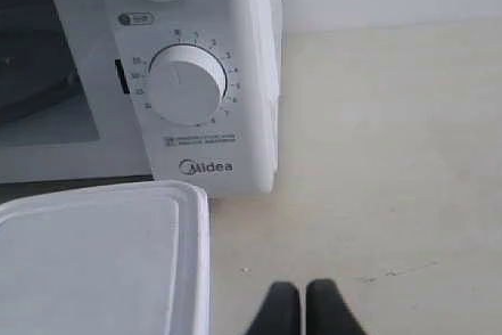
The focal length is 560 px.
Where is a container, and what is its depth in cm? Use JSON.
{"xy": [68, 309], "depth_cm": 27.2}
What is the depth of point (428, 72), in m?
0.577
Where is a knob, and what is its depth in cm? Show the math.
Location: (187, 83)
Edges: (187, 45), (187, 124)
Size in pixels = 124 - 45 = 79 px
Actual size ≈ 4.9 cm
Distance from the camera = focal length · actual size / size in pixels = 560 · 4.9 / 79 = 34.7 cm
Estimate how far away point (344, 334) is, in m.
0.092
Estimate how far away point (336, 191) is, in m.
0.429
